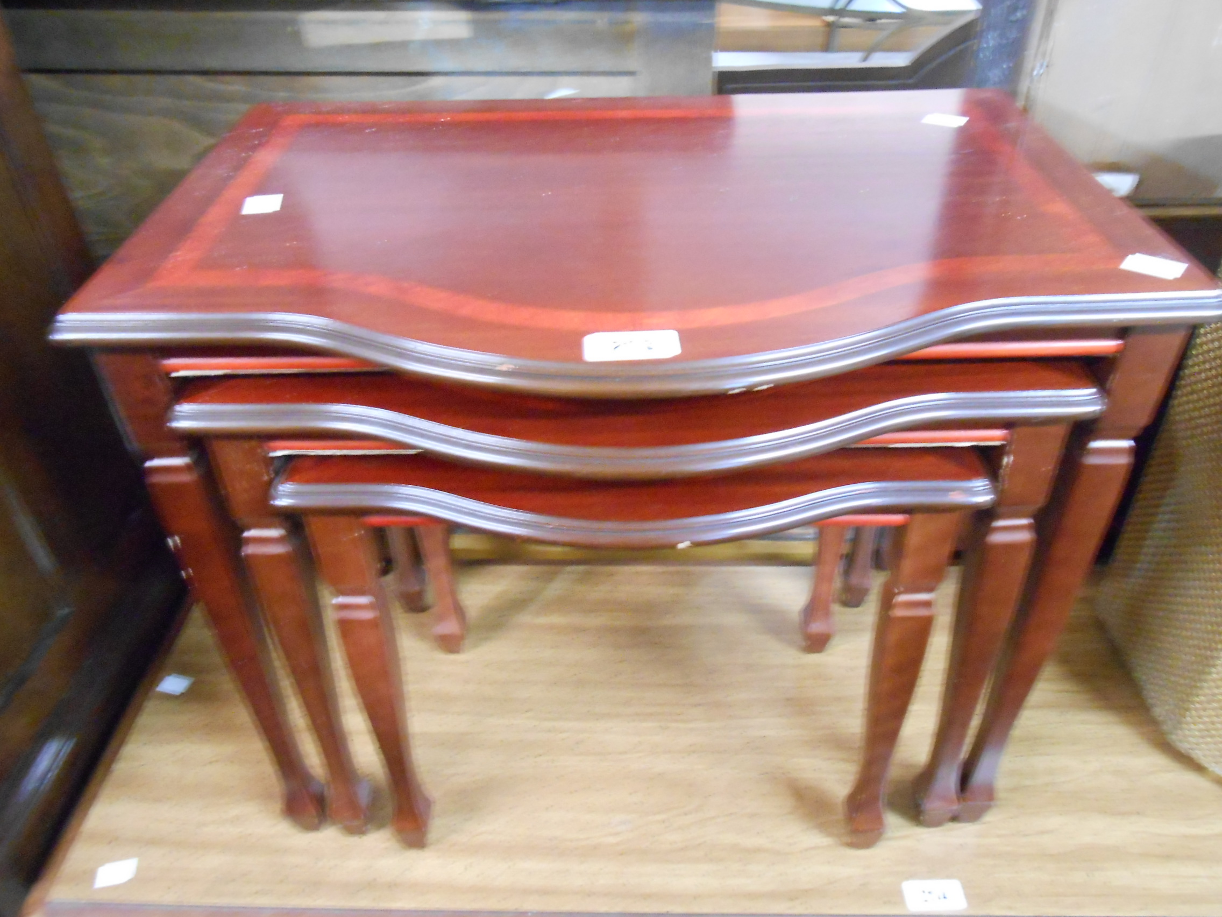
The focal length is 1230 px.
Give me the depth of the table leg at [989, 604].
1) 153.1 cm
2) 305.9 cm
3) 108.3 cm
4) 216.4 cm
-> 3)
